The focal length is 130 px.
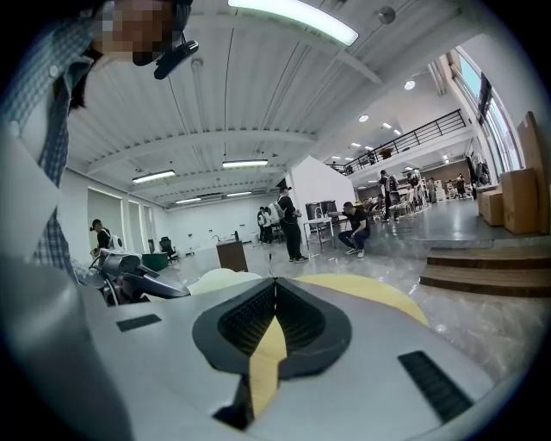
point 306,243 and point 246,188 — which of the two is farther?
point 246,188

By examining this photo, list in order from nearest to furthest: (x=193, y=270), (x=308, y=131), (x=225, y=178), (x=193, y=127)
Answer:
1. (x=193, y=127)
2. (x=308, y=131)
3. (x=193, y=270)
4. (x=225, y=178)

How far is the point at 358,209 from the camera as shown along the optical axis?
2202 mm

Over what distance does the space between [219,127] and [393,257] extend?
3677 millimetres

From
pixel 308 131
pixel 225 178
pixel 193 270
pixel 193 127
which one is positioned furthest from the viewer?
pixel 225 178

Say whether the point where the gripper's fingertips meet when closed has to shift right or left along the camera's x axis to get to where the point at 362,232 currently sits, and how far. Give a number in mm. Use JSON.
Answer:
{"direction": "right", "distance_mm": 1526}

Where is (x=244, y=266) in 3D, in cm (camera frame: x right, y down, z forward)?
(-56.1, 87.9, 217.4)

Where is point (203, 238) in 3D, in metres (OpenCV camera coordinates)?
(-2.940, 0.880, 4.873)

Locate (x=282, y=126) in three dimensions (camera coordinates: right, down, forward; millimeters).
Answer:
(136, -1811, 2312)

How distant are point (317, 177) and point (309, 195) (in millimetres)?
818

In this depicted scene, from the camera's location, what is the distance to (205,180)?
4.075m

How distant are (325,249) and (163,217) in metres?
6.262

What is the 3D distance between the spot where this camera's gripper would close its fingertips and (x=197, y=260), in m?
4.000

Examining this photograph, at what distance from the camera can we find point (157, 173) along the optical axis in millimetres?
2367

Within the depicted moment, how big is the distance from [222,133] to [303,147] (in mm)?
2040

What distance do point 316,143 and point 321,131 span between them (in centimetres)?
32.2

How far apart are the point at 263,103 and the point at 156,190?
15.151 ft

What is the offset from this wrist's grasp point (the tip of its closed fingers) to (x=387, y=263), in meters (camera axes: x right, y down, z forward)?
(1.674, 0.643, 1.429)

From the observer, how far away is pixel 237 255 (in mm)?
2153

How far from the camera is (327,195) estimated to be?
181.63 inches

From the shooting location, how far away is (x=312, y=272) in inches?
78.45

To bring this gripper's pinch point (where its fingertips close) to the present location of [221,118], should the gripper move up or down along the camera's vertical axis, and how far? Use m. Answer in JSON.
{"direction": "up", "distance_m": 1.679}

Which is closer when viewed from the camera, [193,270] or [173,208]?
[193,270]

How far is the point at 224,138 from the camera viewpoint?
6.961 ft

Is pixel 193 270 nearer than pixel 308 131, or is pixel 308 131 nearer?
pixel 308 131

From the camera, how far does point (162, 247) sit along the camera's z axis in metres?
4.465

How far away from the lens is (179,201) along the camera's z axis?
4.555 meters
